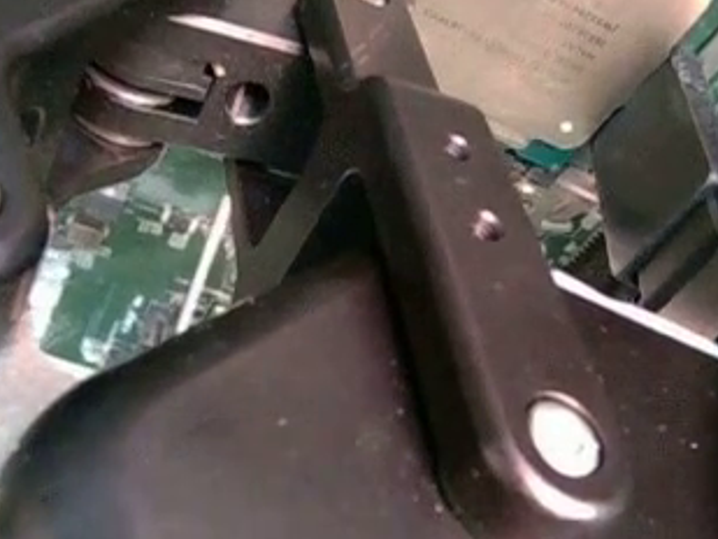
Input: How far into the scene is the spot at pixel (461,159), counting from the camera? Report lengths in cm. Leave out the unit.
Output: 8.1
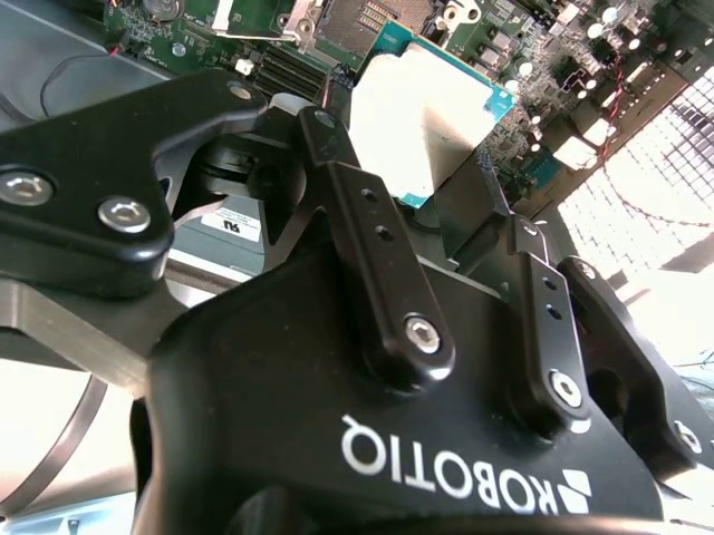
Input: How far into the scene is the cpu @ (430,113), counting from the camera? Report lengths in cm. Leave out the unit.
Output: 12.9
